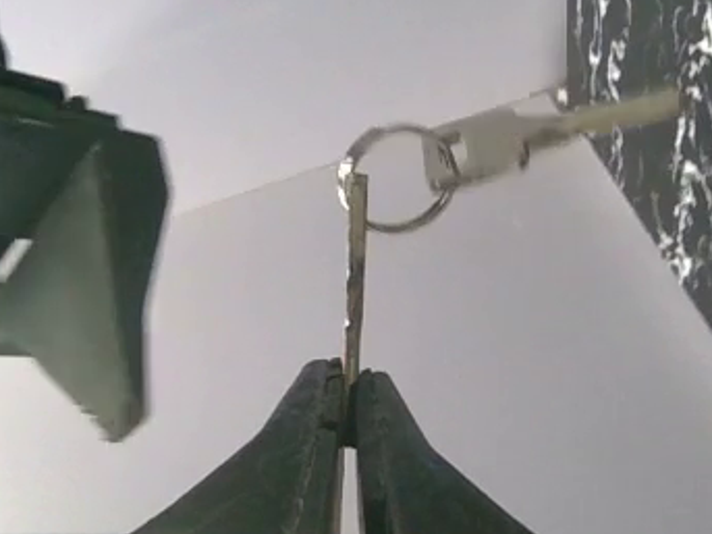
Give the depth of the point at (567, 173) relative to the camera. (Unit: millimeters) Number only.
977

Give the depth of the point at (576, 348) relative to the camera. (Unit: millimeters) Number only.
853

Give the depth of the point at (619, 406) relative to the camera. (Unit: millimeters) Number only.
811

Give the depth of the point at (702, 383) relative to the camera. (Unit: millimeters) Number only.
807

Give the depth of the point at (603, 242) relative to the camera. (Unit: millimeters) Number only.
914

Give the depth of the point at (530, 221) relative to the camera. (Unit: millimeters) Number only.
949

